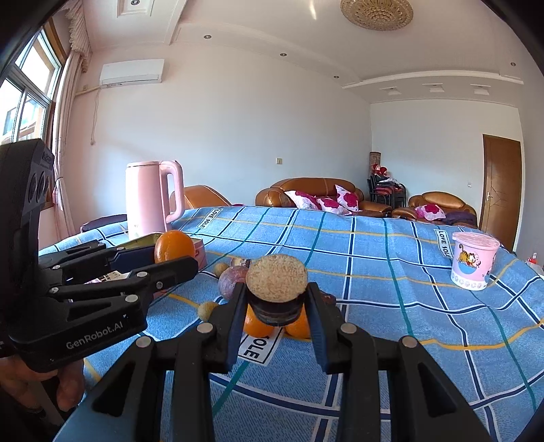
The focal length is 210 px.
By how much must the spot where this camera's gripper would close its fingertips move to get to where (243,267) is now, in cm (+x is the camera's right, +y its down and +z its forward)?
(-4.0, 0.6, 12.8)

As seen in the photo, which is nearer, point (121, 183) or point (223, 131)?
point (121, 183)

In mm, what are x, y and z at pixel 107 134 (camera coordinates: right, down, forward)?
(-1874, -1113, 1575)

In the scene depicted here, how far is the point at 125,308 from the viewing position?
0.07 m

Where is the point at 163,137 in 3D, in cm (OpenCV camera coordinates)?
(-129.6, -111.7, 198.9)

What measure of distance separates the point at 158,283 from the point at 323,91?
4.06 m

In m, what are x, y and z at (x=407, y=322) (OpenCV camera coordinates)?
(0.154, 0.102, 0.190)

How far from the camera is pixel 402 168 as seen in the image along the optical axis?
3621 millimetres

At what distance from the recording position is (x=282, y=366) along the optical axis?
0.518 ft

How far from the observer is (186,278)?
14.3cm

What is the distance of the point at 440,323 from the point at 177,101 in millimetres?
2814

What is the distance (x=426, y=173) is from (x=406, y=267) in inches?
163.88

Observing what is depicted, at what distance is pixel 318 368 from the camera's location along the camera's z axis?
15.5 cm

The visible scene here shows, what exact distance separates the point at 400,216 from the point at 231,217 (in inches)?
126.55

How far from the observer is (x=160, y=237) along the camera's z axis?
15.0 centimetres

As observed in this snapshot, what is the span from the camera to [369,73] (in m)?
2.61

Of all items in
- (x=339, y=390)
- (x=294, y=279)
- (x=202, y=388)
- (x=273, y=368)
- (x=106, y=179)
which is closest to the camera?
(x=202, y=388)

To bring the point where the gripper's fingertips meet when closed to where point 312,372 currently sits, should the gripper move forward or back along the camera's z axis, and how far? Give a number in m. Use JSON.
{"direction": "forward", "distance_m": 0.020}

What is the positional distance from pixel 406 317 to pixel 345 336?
7.68 inches

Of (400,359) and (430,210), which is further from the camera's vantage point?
(430,210)

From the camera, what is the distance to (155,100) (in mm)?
1787

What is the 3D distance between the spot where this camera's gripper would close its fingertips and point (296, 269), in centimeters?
2.8

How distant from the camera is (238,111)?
2.41 metres

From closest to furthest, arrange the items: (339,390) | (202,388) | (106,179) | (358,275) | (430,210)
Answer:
1. (202,388)
2. (339,390)
3. (358,275)
4. (106,179)
5. (430,210)

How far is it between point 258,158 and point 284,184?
51.4 centimetres

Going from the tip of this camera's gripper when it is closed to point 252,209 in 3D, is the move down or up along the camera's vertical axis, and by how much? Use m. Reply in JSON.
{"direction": "up", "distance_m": 0.107}

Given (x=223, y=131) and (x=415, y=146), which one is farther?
(x=415, y=146)
